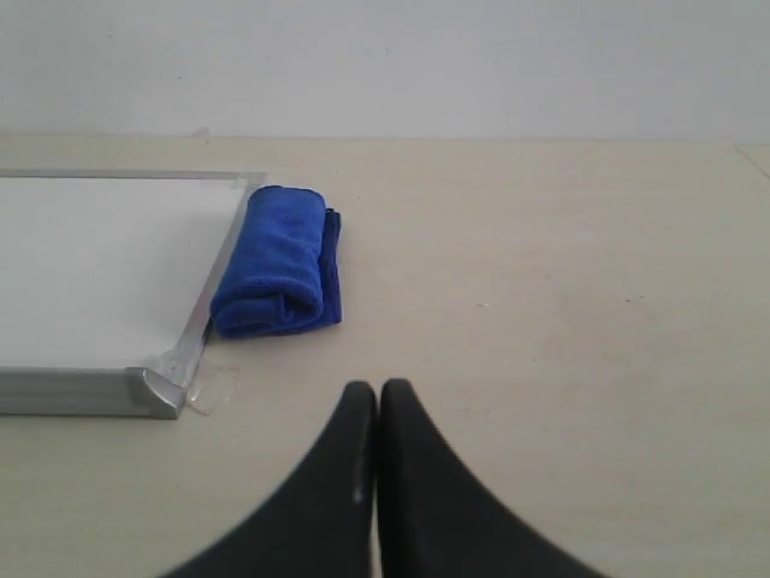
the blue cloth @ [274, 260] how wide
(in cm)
8.0
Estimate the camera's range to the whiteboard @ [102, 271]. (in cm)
45.7
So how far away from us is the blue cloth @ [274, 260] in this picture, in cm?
40.6
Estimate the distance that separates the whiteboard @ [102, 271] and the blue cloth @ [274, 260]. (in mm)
149
